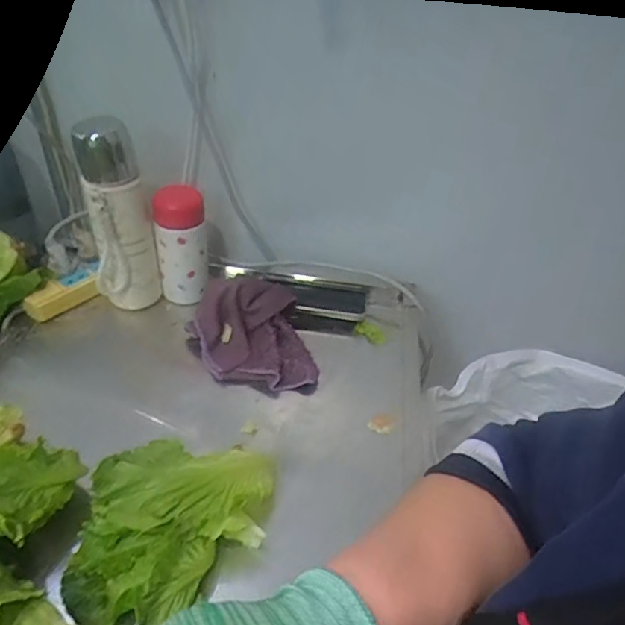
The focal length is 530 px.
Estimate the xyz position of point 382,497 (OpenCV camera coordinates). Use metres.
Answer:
(0.077, 0.205, 0.586)

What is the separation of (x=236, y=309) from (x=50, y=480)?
0.299 metres

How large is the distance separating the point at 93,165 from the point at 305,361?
13.39 inches

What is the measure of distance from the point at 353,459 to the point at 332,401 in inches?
2.84

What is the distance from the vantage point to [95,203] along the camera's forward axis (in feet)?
2.019

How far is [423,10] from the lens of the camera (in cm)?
42.1

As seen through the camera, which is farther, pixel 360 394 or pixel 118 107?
pixel 118 107

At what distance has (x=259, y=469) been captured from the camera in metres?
0.531

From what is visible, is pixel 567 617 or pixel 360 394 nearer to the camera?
pixel 567 617

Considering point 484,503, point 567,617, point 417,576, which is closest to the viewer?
point 567,617

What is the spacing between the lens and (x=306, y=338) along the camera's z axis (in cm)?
73.7

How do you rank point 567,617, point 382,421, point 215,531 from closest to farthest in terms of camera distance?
1. point 567,617
2. point 215,531
3. point 382,421

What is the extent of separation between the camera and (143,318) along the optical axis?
76.6cm

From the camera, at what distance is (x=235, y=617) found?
0.724ft

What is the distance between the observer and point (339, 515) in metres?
0.580

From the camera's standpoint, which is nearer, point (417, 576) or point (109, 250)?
point (417, 576)

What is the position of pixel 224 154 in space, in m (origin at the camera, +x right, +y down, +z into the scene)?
(-0.123, -0.221, 0.741)

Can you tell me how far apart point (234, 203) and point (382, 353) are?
0.303m

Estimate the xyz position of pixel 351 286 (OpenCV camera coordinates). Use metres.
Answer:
(0.060, -0.039, 0.806)

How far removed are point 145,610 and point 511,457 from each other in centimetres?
29.6

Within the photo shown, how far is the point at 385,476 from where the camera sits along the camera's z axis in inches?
23.36

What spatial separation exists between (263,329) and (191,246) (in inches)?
5.82

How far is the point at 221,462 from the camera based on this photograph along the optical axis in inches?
20.22
